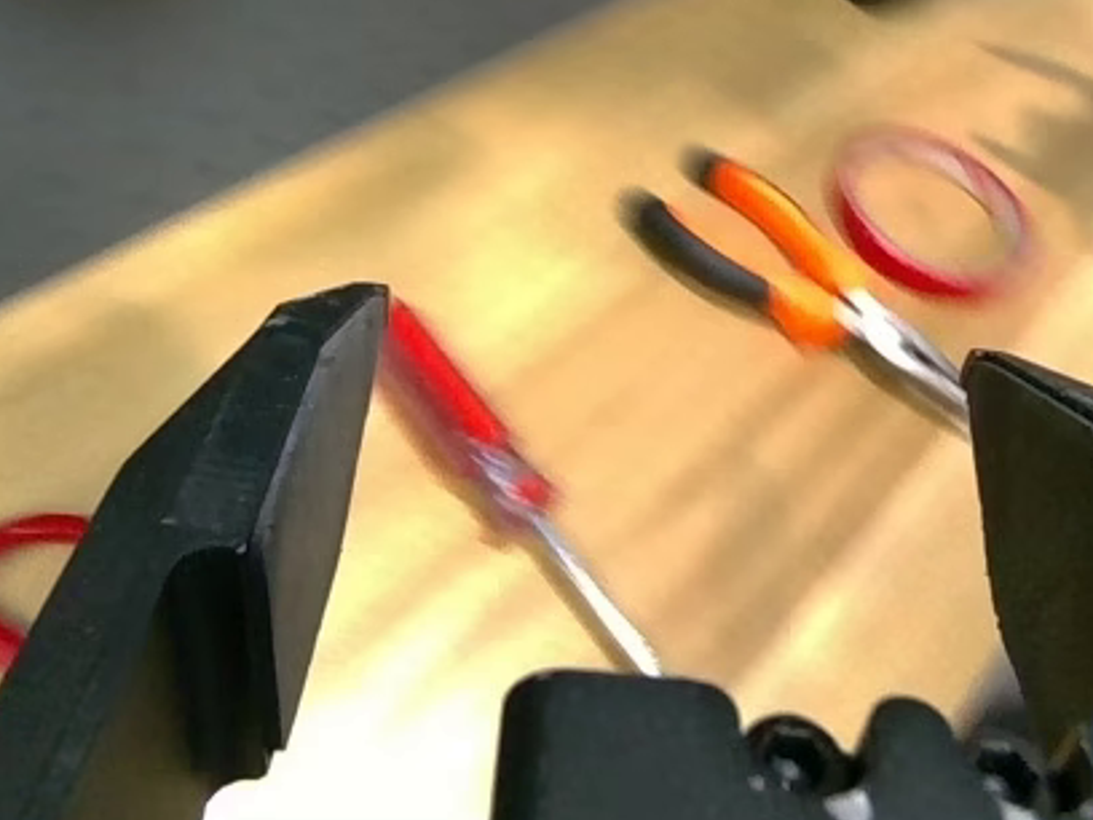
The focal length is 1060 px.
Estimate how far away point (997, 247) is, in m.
0.43
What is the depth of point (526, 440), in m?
0.34
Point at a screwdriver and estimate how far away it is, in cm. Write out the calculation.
Position in the image: (443, 405)
Edges: (487, 518), (541, 475)
Span in pixels = √((541 - 487)² + (518 - 475)²) = 69 px
Real span ≈ 2.0 cm
Distance = focal length · real span / span in pixels = 1060 · 2.0 / 69 = 30.7 cm
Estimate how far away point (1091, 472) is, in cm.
9.8
